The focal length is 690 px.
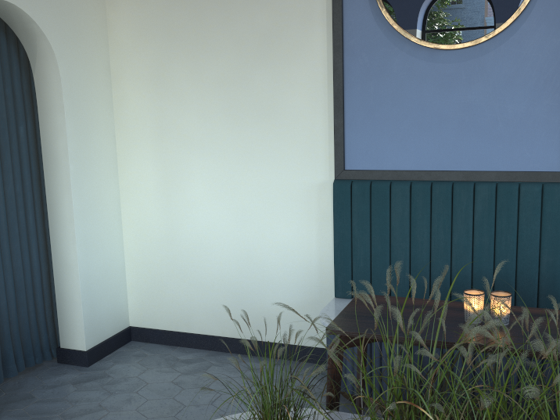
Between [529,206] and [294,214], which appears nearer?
[529,206]

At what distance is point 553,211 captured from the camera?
3.59 meters

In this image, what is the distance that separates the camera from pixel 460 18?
367 centimetres

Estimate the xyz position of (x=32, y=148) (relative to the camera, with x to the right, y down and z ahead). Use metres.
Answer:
(-1.52, -0.38, 4.23)

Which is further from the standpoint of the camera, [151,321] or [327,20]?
[151,321]

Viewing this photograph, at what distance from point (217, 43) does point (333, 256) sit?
1.45m

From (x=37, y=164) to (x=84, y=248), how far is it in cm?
59

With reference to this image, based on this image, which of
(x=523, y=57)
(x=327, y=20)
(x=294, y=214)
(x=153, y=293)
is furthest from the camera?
(x=153, y=293)

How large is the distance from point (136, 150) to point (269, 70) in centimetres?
106

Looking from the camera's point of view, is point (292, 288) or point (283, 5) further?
point (292, 288)

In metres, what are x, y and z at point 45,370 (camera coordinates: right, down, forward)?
(-1.47, 1.01, 4.28)

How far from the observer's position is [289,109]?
409 cm

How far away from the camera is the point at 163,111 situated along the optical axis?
4.40 metres

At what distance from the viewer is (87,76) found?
426 centimetres

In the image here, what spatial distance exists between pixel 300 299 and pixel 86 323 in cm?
136

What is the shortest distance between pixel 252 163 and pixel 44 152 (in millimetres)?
1260

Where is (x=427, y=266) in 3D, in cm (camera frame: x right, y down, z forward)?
(82, 31, 388)

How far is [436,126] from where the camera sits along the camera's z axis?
3.81 metres

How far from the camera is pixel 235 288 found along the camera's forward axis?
174 inches

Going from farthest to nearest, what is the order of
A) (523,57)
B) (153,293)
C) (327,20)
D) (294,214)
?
(153,293) → (294,214) → (327,20) → (523,57)

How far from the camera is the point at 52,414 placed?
12.0 ft

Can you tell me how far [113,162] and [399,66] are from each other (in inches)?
76.5

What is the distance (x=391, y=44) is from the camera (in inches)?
151
